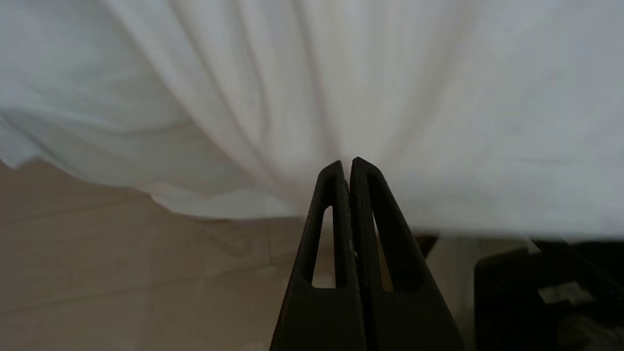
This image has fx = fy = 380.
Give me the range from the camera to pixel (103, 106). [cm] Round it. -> 31 cm
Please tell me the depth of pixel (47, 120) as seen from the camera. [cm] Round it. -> 30 cm
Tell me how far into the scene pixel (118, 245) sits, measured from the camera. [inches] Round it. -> 32 in
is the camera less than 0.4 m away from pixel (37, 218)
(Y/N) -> N
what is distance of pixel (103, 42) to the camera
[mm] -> 295 mm
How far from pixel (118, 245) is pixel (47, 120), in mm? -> 583 mm
